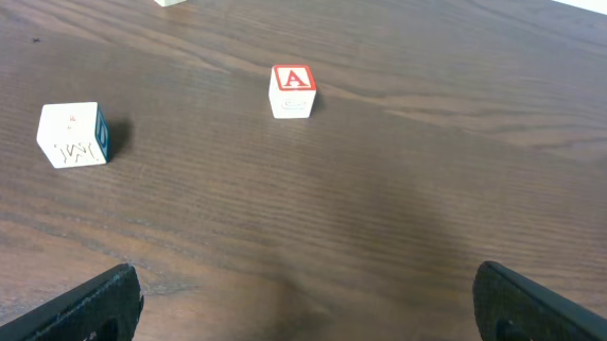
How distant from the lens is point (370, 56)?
349mm

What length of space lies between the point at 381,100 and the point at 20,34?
310 mm

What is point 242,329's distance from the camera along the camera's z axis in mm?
185

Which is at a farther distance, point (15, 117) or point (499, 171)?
point (499, 171)

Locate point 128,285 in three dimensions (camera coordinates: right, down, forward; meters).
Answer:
(-0.047, 0.031, 0.093)

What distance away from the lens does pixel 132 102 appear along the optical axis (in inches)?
10.18

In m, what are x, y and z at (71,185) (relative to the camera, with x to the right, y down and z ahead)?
(-0.145, 0.009, 0.213)

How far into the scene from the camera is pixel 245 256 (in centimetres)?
20.8

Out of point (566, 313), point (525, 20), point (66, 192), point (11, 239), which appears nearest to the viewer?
point (566, 313)

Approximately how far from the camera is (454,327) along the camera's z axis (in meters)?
0.207

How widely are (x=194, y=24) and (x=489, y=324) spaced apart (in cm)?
33.5

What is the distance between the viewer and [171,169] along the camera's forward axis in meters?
0.232

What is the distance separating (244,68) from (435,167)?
18.3 cm

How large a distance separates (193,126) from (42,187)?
101 millimetres

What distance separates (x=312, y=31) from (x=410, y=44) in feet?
0.360

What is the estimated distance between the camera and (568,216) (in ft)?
0.906

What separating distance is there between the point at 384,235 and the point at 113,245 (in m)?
0.169

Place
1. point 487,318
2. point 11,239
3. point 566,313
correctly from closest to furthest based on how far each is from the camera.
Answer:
1. point 566,313
2. point 487,318
3. point 11,239

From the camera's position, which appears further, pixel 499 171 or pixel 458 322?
pixel 499 171

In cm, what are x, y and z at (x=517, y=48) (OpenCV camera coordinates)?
(26.0, -14.8, 41.4)

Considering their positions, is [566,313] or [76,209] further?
[76,209]

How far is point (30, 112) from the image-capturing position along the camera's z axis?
23.7cm

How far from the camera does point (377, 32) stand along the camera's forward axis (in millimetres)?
377
